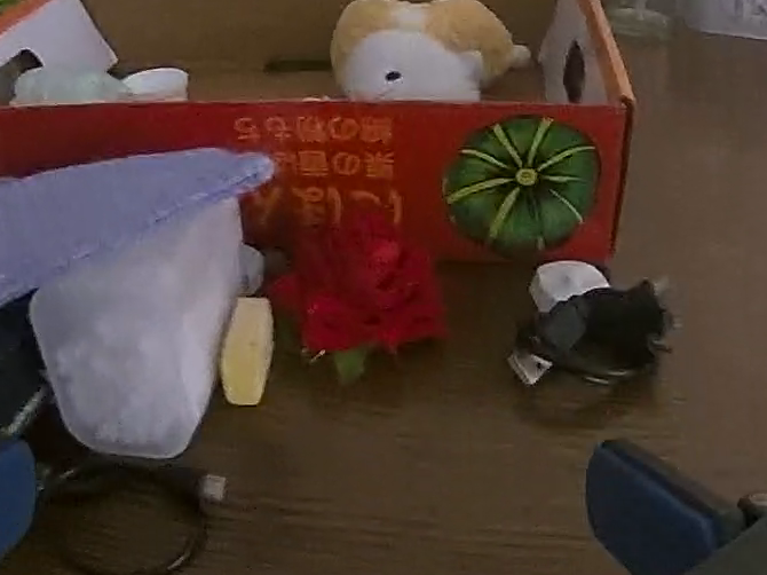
The white frosted container at pixel (x=141, y=345) is the target; the vertical direction the plush hamster needs to travel in the image is down.
With respect to the plush hamster, the purple cloth at pixel (x=95, y=225) is positioned to the left in the frame.
Along the camera's depth axis, the purple cloth at pixel (x=95, y=225) relative to the plush hamster is closer.
The white frosted container at pixel (x=141, y=345) is offset from the purple cloth at pixel (x=95, y=225), in the camera's directions, by 14 mm right, 34 mm down and 2 mm back.
To reach the red flower, the purple cloth at pixel (x=95, y=225) would have to move horizontally in the image, toward the right.
toward the plush hamster, the camera-relative depth direction for the red flower: farther
